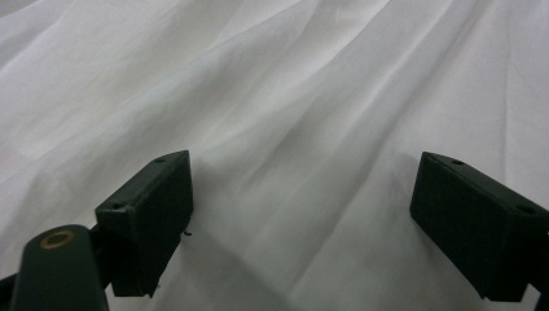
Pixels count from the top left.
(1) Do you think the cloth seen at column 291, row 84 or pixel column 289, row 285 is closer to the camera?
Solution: Pixel column 289, row 285
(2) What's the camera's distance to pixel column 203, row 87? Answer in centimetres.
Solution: 15.0 centimetres
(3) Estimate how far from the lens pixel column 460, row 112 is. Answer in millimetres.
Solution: 139 millimetres
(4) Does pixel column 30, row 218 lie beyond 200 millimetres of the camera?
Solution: Nope
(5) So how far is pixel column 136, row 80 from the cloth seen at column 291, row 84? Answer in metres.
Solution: 0.086 metres
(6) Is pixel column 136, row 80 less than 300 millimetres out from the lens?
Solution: Yep
